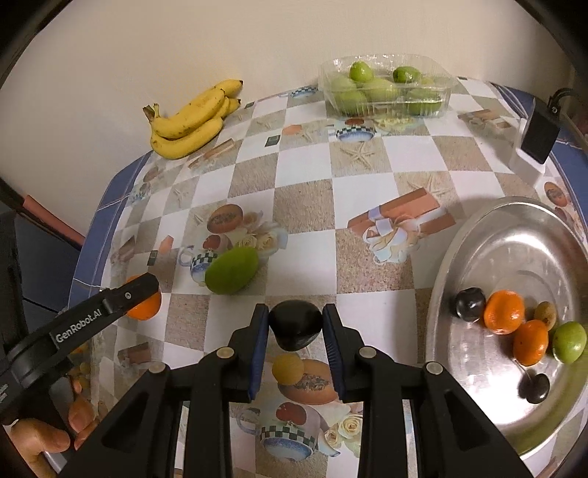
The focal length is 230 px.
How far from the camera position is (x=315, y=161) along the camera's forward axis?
243mm

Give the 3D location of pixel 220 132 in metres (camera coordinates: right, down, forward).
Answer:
(-0.134, -0.222, 0.358)

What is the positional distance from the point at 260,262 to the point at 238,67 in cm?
36.7

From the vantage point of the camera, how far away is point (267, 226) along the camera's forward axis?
0.23 m

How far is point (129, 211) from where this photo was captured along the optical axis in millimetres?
369

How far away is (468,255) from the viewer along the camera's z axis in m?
0.14

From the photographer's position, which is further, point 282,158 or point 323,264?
point 282,158

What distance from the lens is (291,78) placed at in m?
0.32

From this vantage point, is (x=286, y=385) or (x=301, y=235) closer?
(x=286, y=385)

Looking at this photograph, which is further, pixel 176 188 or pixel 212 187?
pixel 176 188

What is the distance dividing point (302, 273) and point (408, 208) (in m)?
0.12

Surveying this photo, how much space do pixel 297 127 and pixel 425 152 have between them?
6.94 inches

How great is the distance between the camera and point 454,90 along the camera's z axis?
8.94 inches

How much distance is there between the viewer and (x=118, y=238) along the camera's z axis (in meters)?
0.35

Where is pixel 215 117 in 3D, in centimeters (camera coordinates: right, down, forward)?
(-14.1, -24.6, 33.9)

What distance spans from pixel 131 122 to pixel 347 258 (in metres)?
0.58

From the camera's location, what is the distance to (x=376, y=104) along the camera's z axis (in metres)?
0.23
